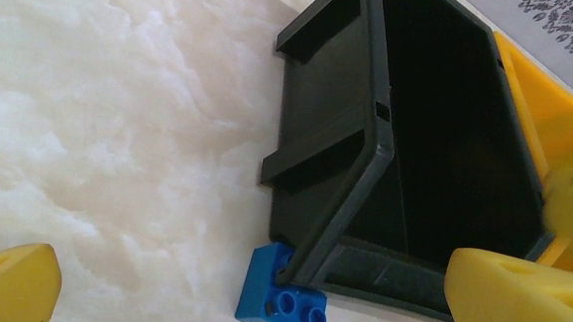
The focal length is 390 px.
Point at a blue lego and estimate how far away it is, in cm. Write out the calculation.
Position in the image: (289, 313)
Opposite edges: (245, 282), (325, 305)
Size in pixels = √((325 − 245)² + (305 − 282)²) = 83 px
Physical size ≈ 3.5 cm
Depth = focal length × physical size / size in pixels = 390 × 3.5 / 83 = 16.4 cm
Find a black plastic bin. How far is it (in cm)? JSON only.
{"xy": [389, 184], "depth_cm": 25.4}
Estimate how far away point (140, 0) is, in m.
0.206
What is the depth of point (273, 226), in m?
0.188
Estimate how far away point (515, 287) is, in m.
0.071
